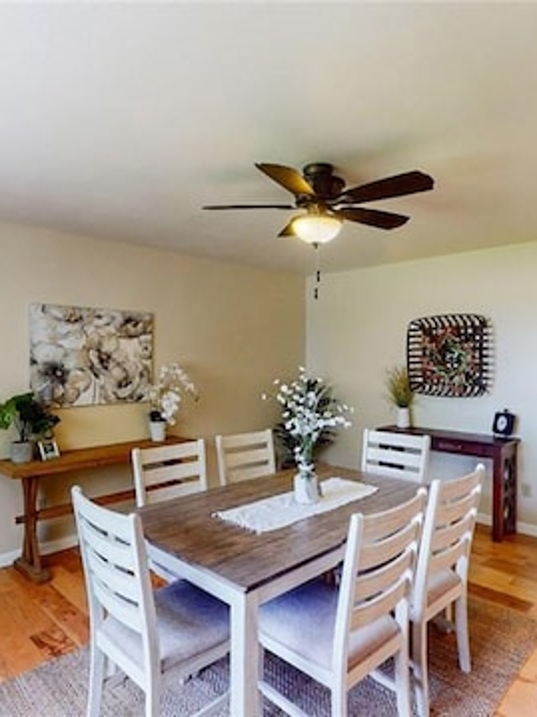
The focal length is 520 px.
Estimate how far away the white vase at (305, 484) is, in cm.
240.6
